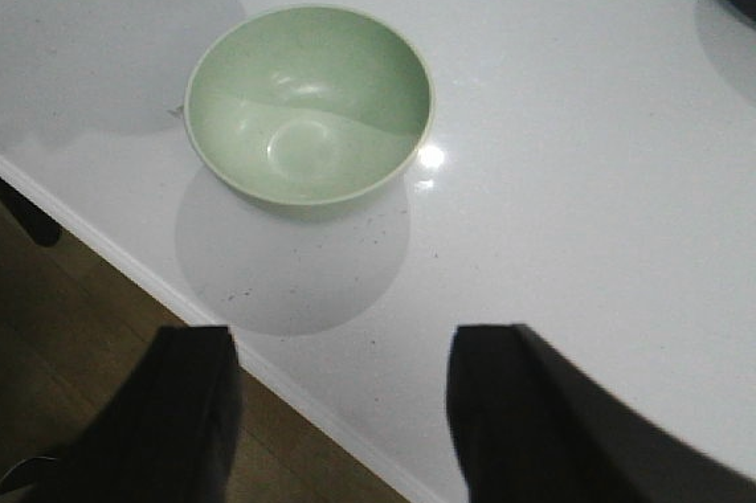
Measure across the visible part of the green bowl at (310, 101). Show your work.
True size ~ 12.8 cm
Opposite edges: (184, 105), (430, 105)
Size in pixels = 430 - 184 = 246 px
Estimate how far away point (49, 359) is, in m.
1.096
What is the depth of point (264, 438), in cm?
101.9
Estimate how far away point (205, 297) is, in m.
0.358
